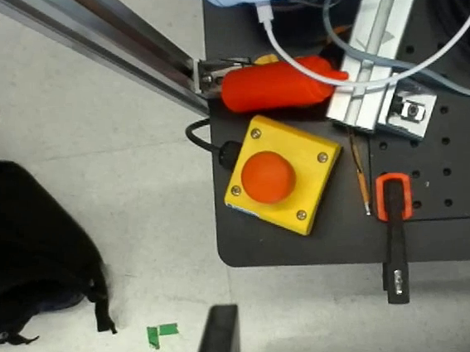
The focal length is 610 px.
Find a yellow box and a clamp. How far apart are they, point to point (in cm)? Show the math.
Yellow box: pixel (310, 152), depth ~ 48.4 cm
Clamp: pixel (391, 183), depth ~ 50.6 cm
Offset across the image ~ 7.1 cm
Depth offset = 50.6 - 48.4 = 2.2 cm
Distance = sqrt(offset across the image**2 + depth offset**2) = sqrt(7.1**2 + 2.2**2) = 7.4 cm
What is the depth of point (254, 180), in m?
0.454
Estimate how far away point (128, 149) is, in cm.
135.2
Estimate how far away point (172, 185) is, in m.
1.347
